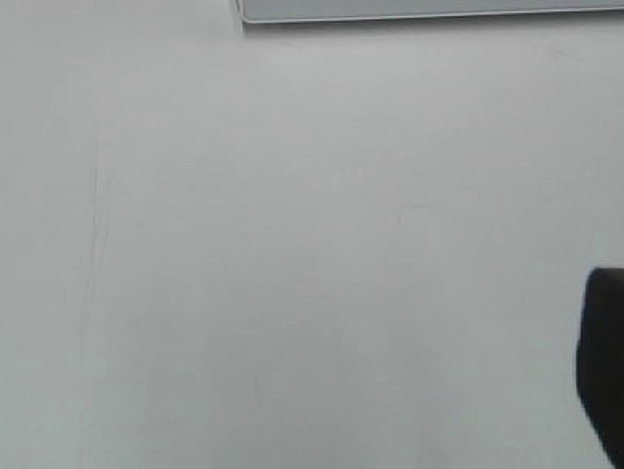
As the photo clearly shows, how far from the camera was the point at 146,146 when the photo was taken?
487mm

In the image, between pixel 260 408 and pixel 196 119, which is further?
pixel 196 119

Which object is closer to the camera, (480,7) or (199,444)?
(199,444)

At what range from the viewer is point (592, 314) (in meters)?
0.123

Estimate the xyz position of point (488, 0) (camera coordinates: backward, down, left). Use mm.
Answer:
(-551, -164, -124)

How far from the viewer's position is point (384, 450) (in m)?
0.387

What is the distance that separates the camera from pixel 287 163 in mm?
485

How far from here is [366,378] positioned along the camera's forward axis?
1.336ft

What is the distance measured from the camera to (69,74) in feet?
1.712

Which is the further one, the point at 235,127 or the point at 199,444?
the point at 235,127

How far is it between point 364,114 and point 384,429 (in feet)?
0.678

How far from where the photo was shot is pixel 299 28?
0.560 m

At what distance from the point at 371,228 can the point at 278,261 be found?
58 millimetres

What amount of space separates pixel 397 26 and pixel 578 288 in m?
0.230

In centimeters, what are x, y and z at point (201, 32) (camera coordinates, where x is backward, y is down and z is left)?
(-55.3, -14.4, 7.9)

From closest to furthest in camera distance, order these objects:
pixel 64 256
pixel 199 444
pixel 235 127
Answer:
pixel 199 444
pixel 64 256
pixel 235 127

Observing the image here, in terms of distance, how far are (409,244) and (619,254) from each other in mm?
116

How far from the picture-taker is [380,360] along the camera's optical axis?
16.25 inches

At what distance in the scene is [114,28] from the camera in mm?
552

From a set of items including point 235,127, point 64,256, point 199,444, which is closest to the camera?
point 199,444

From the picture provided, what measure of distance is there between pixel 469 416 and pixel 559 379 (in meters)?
0.052

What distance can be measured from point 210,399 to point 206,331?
36mm

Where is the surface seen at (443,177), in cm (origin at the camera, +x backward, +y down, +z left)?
(-48.5, -3.5, -8.0)
